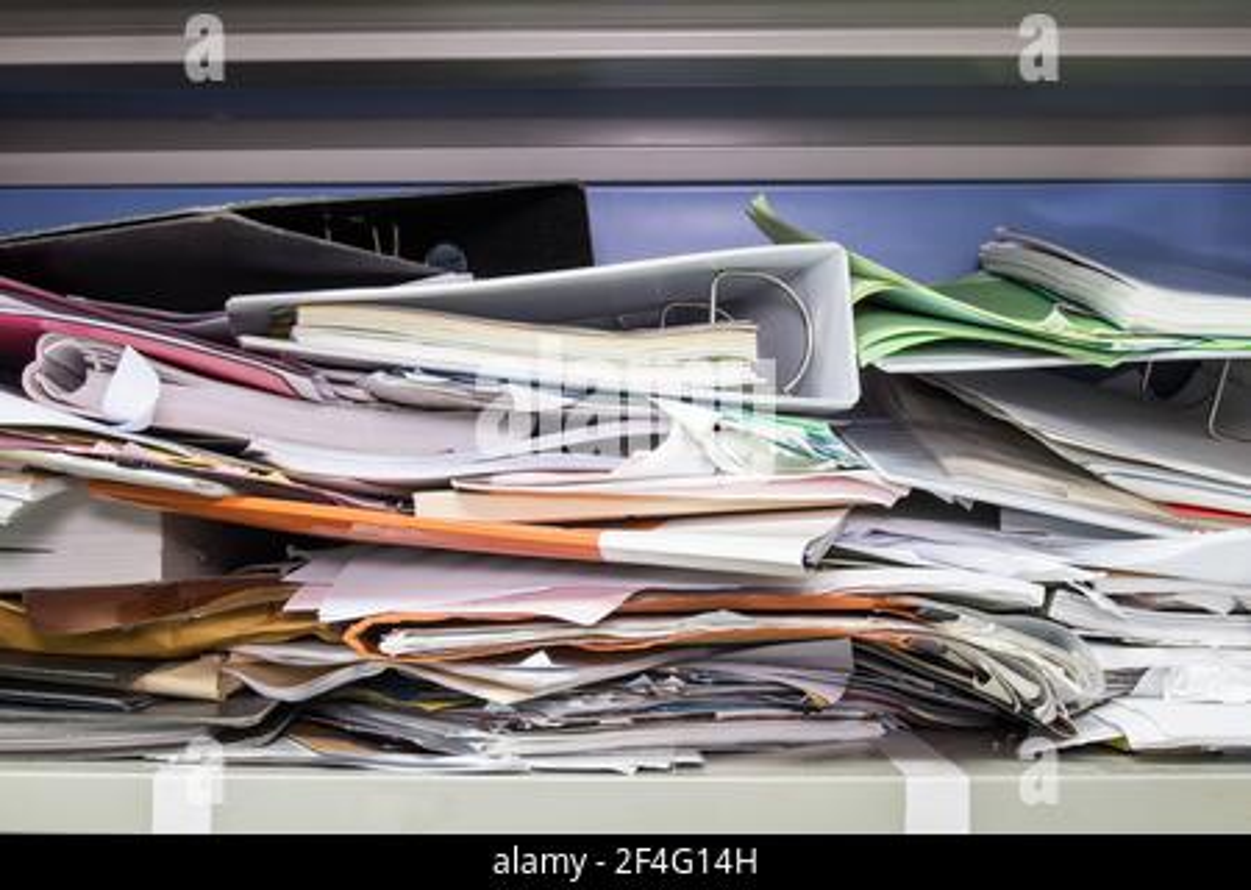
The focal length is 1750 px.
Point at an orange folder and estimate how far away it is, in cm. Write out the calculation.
Pixel: (368, 527)
Endpoints: (90, 488), (601, 554)
Span in pixels = sqrt((601 - 90)^2 + (554 - 488)^2) = 515 px
Actual span ≈ 24.0 cm
Distance from the camera = focal length * actual span / span in pixels = 1750 * 24.0 / 515 = 81.6 cm
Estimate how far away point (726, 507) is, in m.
0.821
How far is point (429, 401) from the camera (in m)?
0.868
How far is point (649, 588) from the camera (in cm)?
82.6
